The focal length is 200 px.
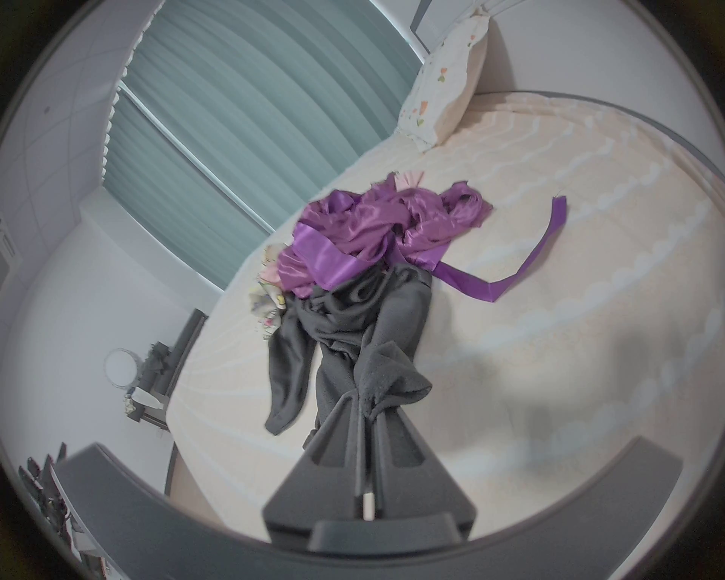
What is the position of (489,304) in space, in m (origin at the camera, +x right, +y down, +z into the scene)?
(0.102, 0.011, 0.139)

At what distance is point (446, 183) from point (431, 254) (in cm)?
16.9

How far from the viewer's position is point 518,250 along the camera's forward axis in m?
0.15

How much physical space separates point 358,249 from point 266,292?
157mm

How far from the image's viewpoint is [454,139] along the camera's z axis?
0.38 metres

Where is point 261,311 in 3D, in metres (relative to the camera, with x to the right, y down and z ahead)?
(-0.156, 0.033, 0.282)

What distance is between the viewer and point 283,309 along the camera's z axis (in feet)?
0.92

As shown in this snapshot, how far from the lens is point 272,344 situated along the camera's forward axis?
27.1 centimetres

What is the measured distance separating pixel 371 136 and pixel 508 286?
4.871 ft

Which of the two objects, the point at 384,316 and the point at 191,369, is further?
the point at 191,369

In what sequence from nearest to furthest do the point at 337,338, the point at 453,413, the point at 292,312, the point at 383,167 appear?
the point at 453,413 → the point at 337,338 → the point at 292,312 → the point at 383,167

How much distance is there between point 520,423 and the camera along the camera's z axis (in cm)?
8.1

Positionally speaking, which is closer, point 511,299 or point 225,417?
point 511,299

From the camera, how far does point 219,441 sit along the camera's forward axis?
0.27 meters

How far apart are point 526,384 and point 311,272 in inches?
8.24

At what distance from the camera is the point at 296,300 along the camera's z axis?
0.867 ft

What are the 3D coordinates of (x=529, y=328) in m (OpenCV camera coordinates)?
(0.116, 0.026, 0.109)

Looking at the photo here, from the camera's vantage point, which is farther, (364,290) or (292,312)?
(292,312)

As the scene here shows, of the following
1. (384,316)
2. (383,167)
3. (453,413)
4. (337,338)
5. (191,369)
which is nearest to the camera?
(453,413)

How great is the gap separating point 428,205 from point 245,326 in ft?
1.80

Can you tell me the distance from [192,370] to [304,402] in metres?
1.01

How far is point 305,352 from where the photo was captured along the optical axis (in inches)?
9.34

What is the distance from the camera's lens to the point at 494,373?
0.11m
